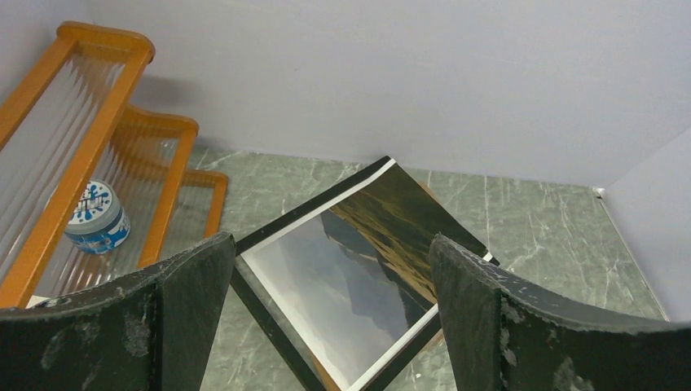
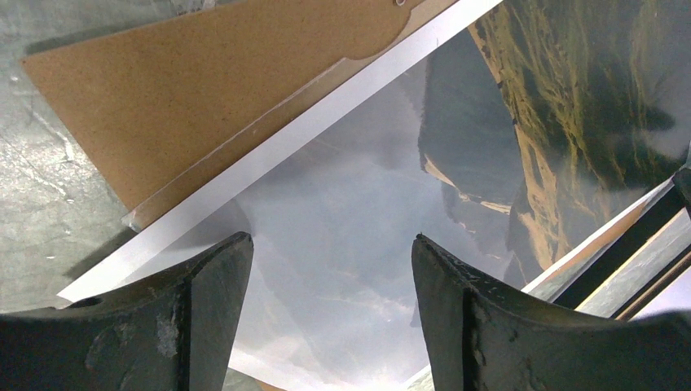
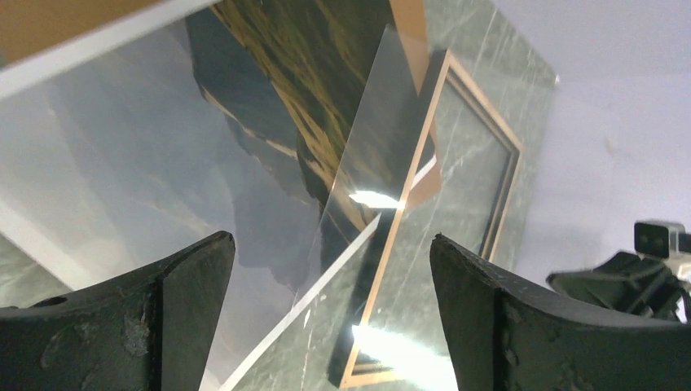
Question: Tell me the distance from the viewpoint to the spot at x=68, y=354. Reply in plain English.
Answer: Depth: 61 mm.

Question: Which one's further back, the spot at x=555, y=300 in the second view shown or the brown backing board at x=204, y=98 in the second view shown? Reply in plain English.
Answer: The spot at x=555, y=300 in the second view shown.

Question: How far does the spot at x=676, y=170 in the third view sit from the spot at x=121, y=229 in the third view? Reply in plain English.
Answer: They're about 909 mm apart.

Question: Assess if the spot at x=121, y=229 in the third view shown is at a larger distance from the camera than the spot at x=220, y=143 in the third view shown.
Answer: no

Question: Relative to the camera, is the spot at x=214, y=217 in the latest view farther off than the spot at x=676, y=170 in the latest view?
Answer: no

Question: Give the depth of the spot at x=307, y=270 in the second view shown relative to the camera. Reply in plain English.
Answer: Around 188 mm.

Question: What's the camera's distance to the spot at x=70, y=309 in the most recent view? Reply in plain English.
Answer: Approximately 68 mm.

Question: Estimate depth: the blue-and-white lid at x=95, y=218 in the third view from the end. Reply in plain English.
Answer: The camera is 384 mm from the blue-and-white lid at x=95, y=218 in the third view from the end.

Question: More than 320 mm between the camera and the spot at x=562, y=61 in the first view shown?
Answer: yes

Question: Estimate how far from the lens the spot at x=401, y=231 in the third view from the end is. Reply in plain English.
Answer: About 728 mm.

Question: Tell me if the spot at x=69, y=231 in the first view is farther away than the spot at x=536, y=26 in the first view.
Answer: no

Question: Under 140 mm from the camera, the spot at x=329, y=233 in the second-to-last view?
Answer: no

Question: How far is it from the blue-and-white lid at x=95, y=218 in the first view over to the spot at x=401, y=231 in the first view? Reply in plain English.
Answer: They're about 523 mm apart.

